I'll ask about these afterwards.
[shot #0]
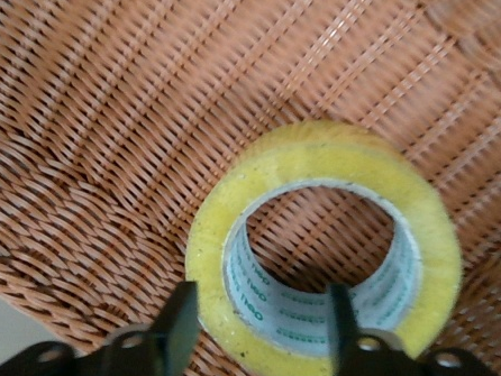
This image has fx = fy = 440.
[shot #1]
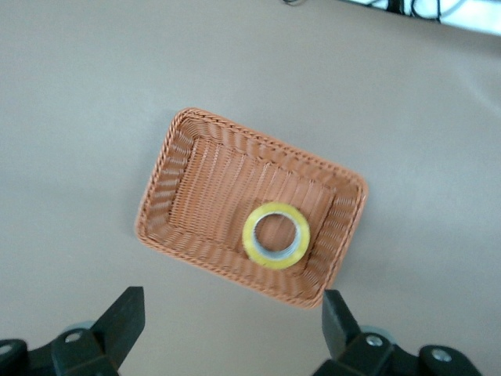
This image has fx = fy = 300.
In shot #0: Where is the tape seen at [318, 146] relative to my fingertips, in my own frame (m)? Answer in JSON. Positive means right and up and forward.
{"right_m": 0.022, "up_m": 0.066, "forward_m": 0.008}

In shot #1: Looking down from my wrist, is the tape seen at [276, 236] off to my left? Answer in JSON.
{"value": false}

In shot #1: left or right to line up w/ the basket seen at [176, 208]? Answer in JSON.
{"value": "left"}

